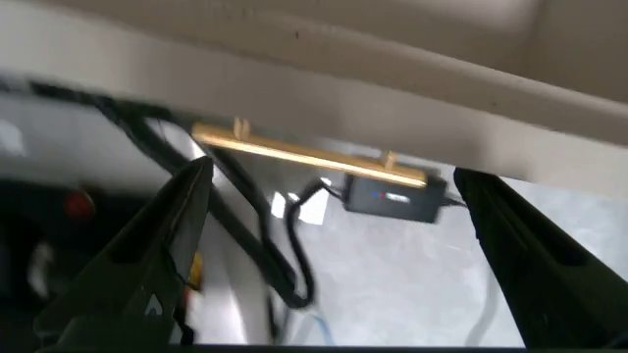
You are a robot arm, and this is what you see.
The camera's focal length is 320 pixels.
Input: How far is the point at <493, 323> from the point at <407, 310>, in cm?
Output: 22.3 cm
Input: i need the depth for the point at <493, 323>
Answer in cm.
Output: 77.4 cm
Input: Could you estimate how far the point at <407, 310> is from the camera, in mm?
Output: 746 mm
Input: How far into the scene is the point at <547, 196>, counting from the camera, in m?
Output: 0.696 m
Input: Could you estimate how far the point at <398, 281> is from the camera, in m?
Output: 0.713 m
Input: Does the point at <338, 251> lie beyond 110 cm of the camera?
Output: no
